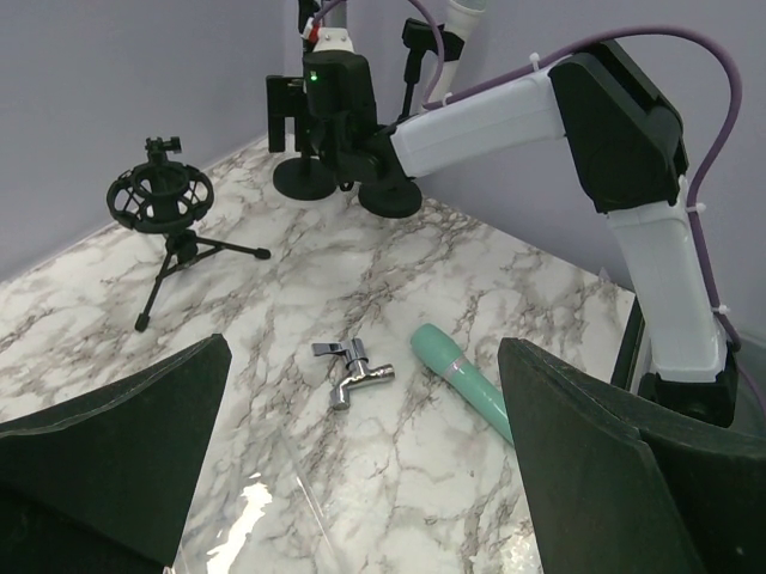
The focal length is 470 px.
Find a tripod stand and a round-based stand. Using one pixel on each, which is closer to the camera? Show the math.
Tripod stand: pixel (160, 196), depth: about 43.8 cm
Round-based stand: pixel (400, 202), depth: about 78.9 cm
Compare the depths: 43.8 < 78.9
Closer to the camera: tripod stand
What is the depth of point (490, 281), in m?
0.71
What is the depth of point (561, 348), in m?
0.64
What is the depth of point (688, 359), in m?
0.44
